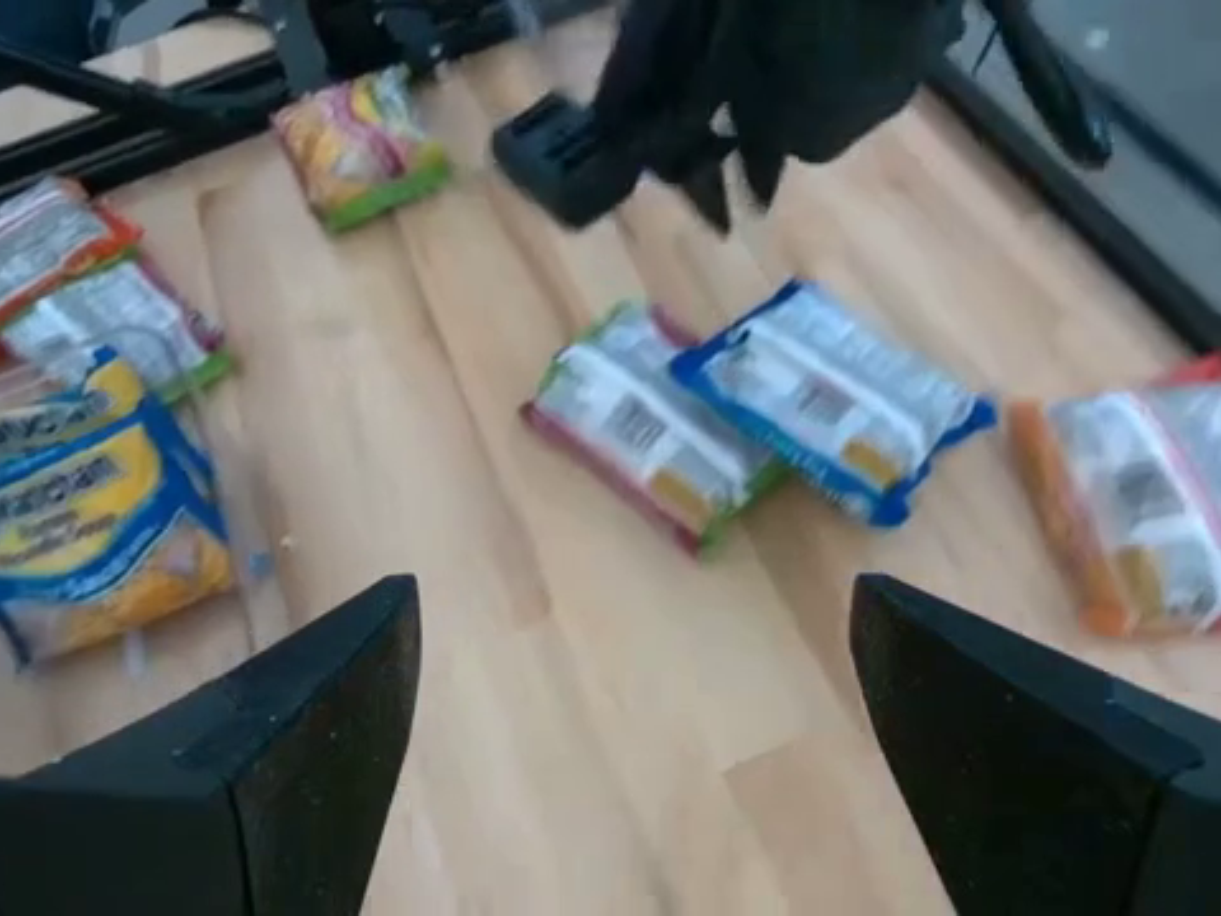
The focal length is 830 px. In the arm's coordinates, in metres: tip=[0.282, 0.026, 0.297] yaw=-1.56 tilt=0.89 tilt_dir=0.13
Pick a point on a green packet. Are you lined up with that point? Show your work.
Green packet: at (647, 426)
Spot straight below the gripper: (693, 843)
Error right in the picture ≈ -0.009 m
Error up in the picture ≈ 0.205 m
Picture right, in the arm's axes = (cos(yaw), sin(yaw)) = (cos(-1.56), sin(-1.56)) = (0.011, -1.000)
Picture up, in the arm's axes = (-sin(yaw), cos(yaw)) = (1.000, 0.011)
Move = error right * picture right + error up * picture up = -0.009 * (0.011, -1.000) + 0.205 * (1.000, 0.011) = (0.205, 0.011) m
Target = tip + move = (0.282, 0.026) + (0.205, 0.011) = (0.487, 0.037) m
Length of the move = sqrt(0.205^2 + 0.011^2) = 0.205 m
Lined up (within 0.02 m)? 0.205 >= 0.02, so no
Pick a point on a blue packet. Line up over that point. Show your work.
Blue packet: at (835, 395)
Spot straight below the gripper: (693, 843)
Error right in the picture ≈ 0.090 m
Error up in the picture ≈ 0.208 m
Picture right, in the arm's axes = (cos(yaw), sin(yaw)) = (cos(-1.56), sin(-1.56)) = (0.011, -1.000)
Picture up, in the arm's axes = (-sin(yaw), cos(yaw)) = (1.000, 0.011)
Move = error right * picture right + error up * picture up = 0.090 * (0.011, -1.000) + 0.208 * (1.000, 0.011) = (0.209, -0.088) m
Target = tip + move = (0.282, 0.026) + (0.209, -0.088) = (0.491, -0.062) m
Length of the move = sqrt(0.209^2 + (-0.088)^2) = 0.227 m
Already lined up (within 0.02 m)? 0.227 >= 0.02, so no
